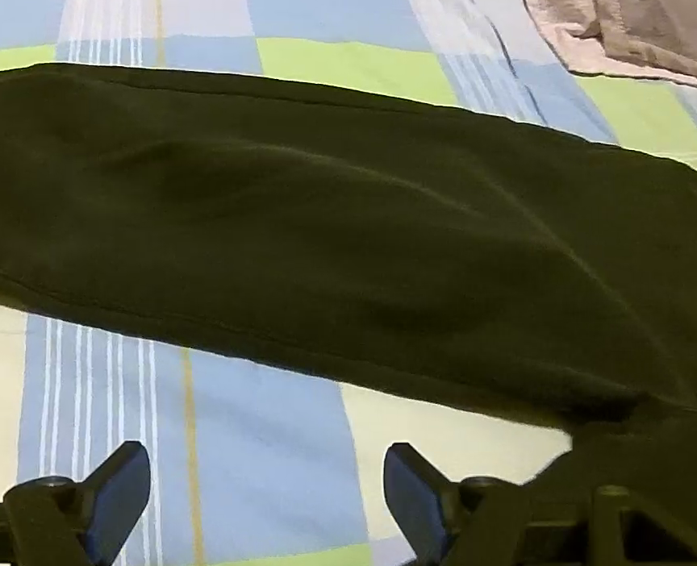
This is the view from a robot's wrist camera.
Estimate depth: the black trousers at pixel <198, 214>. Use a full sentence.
Seen from the camera, the black trousers at pixel <198, 214> lie at a depth of 11.7 in.
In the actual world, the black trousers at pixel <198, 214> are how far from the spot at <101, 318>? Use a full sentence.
The estimated distance from the spot at <101, 318> to the black trousers at pixel <198, 214> is 2.9 in.
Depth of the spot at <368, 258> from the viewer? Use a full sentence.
The spot at <368, 258> lies at roughly 11.8 in from the camera.
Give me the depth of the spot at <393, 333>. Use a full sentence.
The z-distance from the camera to the spot at <393, 333> is 11.1 in.
